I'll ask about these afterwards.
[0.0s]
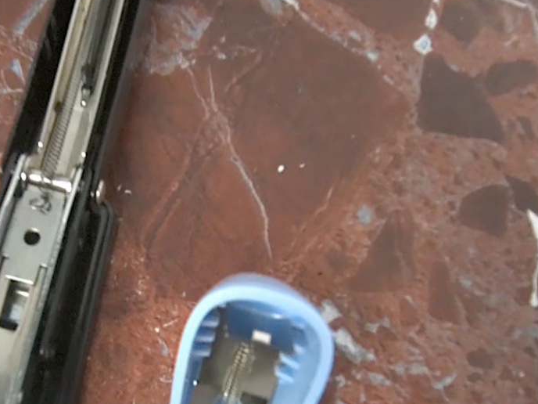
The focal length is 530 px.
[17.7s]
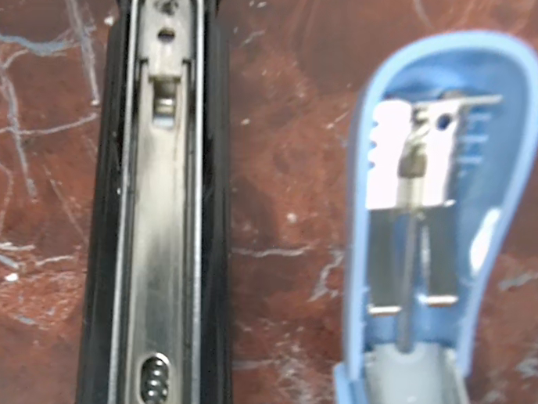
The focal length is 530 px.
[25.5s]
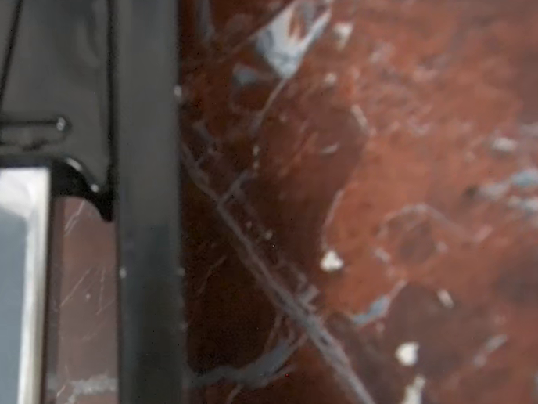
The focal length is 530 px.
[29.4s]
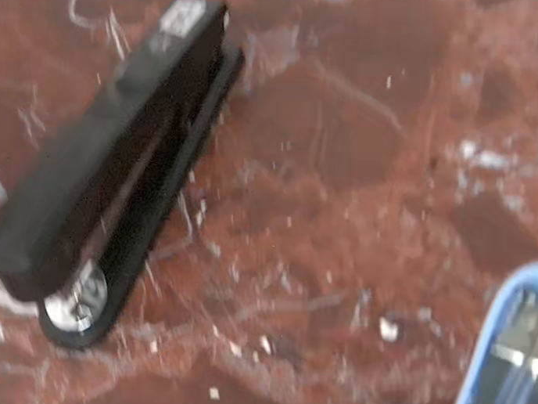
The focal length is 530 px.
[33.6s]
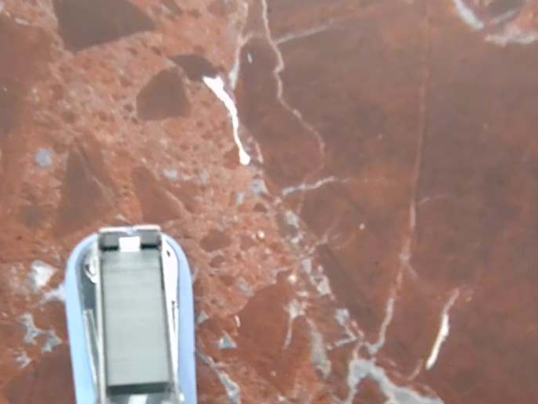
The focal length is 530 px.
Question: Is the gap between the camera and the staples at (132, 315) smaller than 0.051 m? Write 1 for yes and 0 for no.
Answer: 0

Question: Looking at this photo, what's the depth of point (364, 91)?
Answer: Roughly 0.161 m from the viewpoint.

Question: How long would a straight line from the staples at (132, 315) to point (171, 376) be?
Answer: It's about 0.014 m.

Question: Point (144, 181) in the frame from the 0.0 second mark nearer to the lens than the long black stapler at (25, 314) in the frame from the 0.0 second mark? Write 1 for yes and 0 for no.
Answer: 0

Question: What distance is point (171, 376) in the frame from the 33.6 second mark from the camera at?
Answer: Point (171, 376) in the frame from the 33.6 second mark sits about 0.100 m away.

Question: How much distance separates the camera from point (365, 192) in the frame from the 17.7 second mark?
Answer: Around 0.099 m.

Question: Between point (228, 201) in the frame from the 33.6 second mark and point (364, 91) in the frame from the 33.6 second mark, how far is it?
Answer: approx 0.050 m

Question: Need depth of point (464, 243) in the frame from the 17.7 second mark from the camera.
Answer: About 0.111 m from the camera.

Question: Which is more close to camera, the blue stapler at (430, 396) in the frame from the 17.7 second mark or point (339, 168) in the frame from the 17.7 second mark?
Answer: The blue stapler at (430, 396) in the frame from the 17.7 second mark is the nearer one.

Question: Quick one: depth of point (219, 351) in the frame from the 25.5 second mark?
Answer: It's 0.088 m away.

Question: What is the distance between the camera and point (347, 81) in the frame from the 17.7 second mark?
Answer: That's 0.156 m.

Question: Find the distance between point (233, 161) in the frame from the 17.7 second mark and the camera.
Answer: It's roughly 0.143 m from the lens.

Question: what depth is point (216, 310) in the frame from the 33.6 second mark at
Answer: It's 0.122 m away.

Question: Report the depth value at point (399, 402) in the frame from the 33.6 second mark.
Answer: It's 0.122 m away.

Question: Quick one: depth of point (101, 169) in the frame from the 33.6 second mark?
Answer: 0.133 m, roughly.

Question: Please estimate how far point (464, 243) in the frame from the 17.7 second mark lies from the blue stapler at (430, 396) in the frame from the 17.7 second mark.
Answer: Roughly 0.029 m in a straight line.

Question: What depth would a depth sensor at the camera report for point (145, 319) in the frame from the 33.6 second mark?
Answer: 0.104 m, roughly.

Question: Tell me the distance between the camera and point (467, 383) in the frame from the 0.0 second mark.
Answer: Point (467, 383) in the frame from the 0.0 second mark sits about 0.156 m away.

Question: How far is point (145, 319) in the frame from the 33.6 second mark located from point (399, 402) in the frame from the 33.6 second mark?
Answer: Straight line: 0.060 m.

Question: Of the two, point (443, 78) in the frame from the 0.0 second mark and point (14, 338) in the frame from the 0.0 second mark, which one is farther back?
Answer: I'd go with point (443, 78) in the frame from the 0.0 second mark.

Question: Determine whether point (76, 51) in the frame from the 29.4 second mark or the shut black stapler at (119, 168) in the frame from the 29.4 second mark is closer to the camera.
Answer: The shut black stapler at (119, 168) in the frame from the 29.4 second mark is closer to the camera.

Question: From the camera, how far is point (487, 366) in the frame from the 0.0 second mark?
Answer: That's 0.160 m.

